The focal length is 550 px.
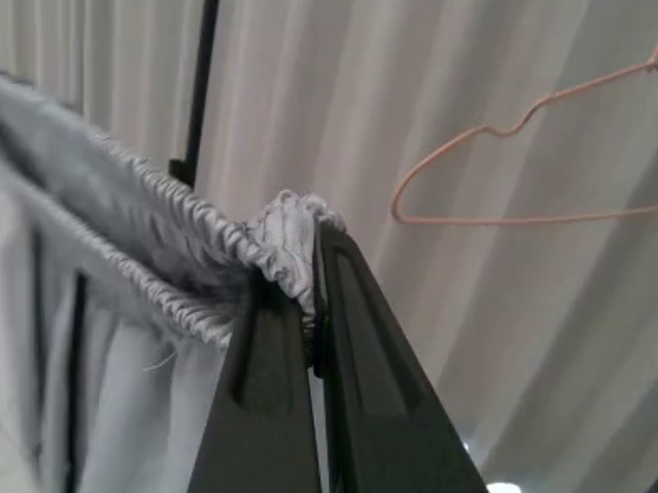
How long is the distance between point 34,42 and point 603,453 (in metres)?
2.432

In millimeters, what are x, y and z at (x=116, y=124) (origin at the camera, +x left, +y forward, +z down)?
(786, 1950, -452)

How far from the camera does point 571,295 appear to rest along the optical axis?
3.892 feet

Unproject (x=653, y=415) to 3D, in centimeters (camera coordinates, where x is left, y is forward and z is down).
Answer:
(-63.4, 115.0, 33.4)

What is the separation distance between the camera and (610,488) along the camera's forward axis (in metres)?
1.241

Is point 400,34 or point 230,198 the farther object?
point 230,198

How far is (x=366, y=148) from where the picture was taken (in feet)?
4.545

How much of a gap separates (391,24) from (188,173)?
65.5 cm

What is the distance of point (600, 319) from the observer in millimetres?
1170

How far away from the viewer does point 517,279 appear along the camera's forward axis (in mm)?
1252

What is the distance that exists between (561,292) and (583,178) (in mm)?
239

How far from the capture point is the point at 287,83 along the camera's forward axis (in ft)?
4.766

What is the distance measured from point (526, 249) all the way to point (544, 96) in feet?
1.027

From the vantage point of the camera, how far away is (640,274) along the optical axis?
1110 mm

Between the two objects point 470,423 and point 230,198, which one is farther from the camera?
point 230,198

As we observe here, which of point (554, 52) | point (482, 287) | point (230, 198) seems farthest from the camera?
point (230, 198)

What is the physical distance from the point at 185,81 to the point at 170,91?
0.099 metres

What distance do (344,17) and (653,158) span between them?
2.395 ft

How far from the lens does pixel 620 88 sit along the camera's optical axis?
3.408 ft

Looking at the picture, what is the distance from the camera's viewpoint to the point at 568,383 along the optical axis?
1.240 m

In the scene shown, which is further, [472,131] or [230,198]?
[230,198]

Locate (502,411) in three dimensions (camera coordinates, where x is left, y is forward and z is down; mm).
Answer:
(-401, 1324, 387)

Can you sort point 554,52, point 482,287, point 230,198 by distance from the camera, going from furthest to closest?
point 230,198 > point 482,287 > point 554,52
